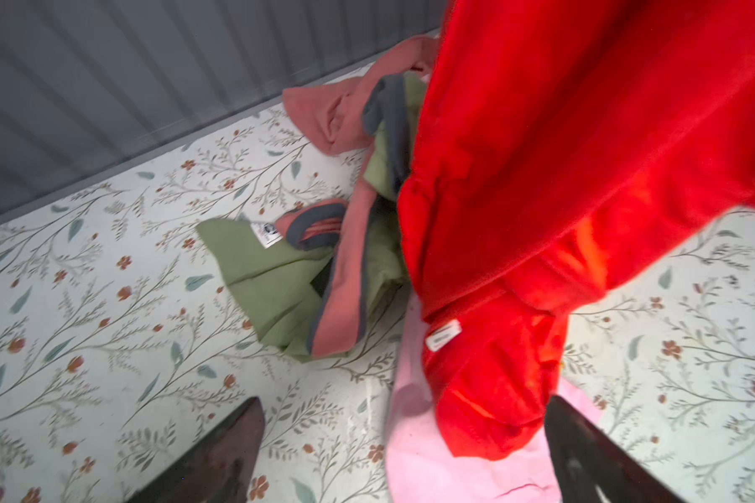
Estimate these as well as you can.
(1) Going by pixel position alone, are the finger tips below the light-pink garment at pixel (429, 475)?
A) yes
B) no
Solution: B) no
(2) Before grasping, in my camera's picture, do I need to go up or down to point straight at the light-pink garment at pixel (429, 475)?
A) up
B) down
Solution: B) down
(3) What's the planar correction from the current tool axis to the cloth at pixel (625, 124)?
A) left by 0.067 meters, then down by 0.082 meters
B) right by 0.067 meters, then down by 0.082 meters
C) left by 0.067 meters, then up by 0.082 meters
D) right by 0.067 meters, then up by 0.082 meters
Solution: D) right by 0.067 meters, then up by 0.082 meters
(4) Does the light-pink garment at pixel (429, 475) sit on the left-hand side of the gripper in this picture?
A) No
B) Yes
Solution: A) No
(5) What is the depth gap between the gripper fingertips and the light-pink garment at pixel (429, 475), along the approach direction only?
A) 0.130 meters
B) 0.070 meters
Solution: B) 0.070 meters
